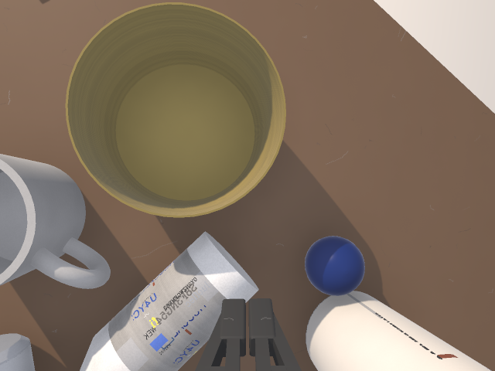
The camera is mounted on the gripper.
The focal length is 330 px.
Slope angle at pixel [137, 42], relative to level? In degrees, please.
86
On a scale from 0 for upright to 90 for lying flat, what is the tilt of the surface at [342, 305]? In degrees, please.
0
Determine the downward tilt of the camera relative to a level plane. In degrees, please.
83
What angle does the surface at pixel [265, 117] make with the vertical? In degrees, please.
7
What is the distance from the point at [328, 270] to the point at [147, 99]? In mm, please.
166
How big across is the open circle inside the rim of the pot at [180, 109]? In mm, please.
107
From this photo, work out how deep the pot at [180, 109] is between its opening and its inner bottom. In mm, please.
64
